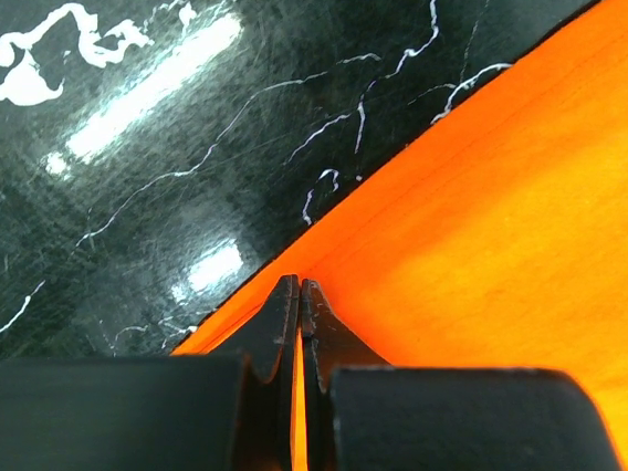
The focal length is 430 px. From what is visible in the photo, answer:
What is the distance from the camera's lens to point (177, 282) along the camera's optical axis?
172 mm

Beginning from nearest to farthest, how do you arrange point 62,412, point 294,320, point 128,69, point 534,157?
point 62,412, point 294,320, point 128,69, point 534,157

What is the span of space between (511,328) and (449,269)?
44 millimetres

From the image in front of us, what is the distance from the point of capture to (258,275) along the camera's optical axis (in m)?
0.17

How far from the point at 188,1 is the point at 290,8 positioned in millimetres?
33

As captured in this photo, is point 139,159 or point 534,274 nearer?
point 139,159

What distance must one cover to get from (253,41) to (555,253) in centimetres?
14.4

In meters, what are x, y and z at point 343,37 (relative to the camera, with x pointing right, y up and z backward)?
(0.010, 0.066, -0.142)

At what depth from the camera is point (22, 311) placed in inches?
6.81

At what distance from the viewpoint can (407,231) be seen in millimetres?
175

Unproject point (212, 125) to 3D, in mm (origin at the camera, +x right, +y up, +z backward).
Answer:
(-36, 39, -151)

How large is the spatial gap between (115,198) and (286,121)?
70 millimetres

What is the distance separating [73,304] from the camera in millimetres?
173

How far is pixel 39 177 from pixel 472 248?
6.64 inches

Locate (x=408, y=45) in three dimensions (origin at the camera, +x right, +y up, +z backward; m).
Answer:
(0.032, 0.063, -0.144)

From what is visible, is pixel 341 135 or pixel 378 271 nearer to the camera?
pixel 341 135

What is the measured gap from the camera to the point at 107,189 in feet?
0.52

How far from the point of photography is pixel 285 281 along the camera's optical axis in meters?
0.14

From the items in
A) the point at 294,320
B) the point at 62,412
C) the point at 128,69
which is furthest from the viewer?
the point at 128,69

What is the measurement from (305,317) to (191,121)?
0.08m

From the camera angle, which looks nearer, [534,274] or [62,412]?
[62,412]

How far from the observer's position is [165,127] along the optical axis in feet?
0.49

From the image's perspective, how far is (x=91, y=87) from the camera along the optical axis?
0.14 meters
